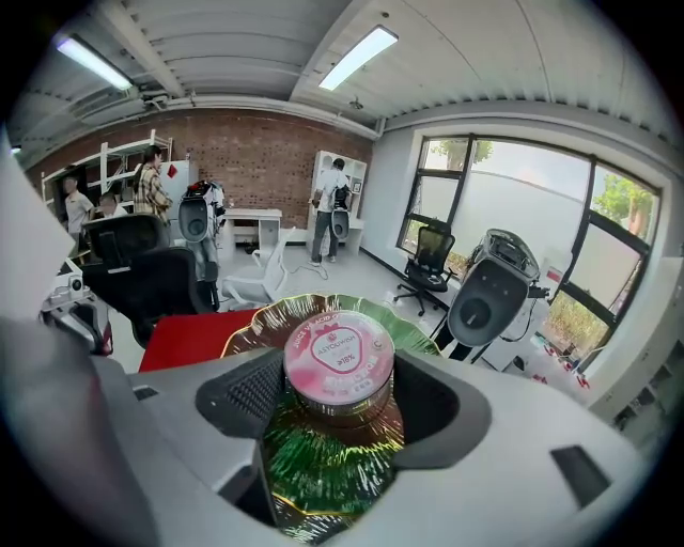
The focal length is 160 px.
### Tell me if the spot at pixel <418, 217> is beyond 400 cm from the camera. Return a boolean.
False

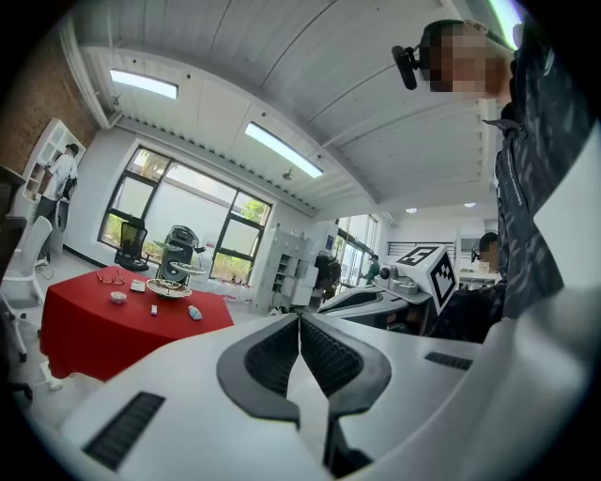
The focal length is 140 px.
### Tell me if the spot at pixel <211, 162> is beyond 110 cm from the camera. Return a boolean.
True

